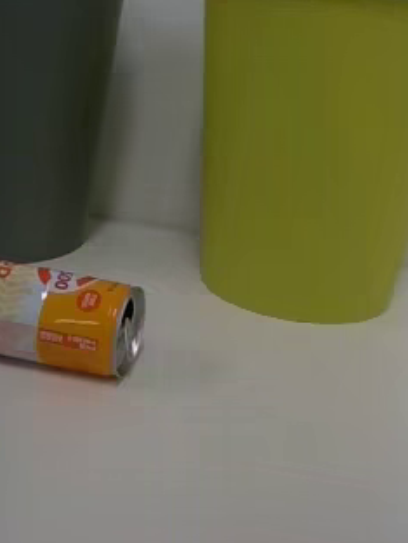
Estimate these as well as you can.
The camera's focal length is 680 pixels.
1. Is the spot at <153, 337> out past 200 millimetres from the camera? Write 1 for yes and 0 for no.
1
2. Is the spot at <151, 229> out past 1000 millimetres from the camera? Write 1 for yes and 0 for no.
0
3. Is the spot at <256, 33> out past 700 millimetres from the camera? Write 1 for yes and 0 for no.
0
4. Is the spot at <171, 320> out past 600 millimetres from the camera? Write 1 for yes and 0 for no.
0
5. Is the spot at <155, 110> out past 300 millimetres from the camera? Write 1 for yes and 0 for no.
1
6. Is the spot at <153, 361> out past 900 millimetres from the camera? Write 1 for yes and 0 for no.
0
